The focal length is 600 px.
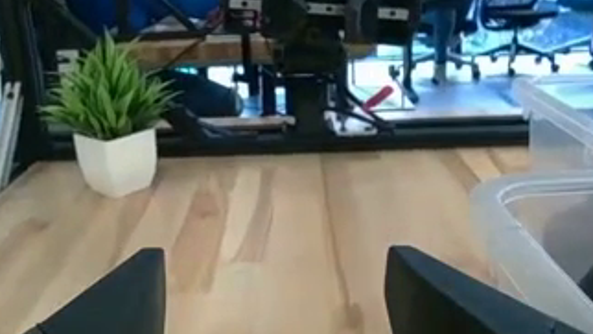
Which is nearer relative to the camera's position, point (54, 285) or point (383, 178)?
point (54, 285)

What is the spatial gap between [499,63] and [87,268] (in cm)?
376.5

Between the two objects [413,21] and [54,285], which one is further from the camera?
[413,21]

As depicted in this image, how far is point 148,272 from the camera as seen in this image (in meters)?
0.090

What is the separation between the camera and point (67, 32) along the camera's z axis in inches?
28.07

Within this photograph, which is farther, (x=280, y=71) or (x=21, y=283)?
(x=280, y=71)

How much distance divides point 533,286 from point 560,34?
4154 millimetres

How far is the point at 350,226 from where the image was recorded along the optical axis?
560mm

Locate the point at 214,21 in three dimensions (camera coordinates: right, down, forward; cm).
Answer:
(-25.8, -45.1, 184.9)

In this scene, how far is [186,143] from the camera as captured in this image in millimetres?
756

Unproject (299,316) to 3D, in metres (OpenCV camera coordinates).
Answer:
(0.001, 0.106, 0.424)

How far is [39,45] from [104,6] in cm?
129.3

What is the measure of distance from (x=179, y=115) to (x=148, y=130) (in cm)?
11.3

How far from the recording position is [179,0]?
6.722ft

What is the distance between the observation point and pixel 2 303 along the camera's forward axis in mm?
442

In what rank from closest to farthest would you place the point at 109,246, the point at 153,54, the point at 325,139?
1. the point at 109,246
2. the point at 325,139
3. the point at 153,54

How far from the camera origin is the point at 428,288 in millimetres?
90

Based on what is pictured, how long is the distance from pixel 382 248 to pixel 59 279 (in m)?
0.272

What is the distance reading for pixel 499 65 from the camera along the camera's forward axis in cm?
389.6

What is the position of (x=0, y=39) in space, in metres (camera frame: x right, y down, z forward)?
(-0.367, -0.158, 0.709)

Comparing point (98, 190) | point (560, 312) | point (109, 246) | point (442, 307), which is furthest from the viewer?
point (98, 190)

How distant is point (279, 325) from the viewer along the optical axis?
412mm

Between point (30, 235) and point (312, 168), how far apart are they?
320mm
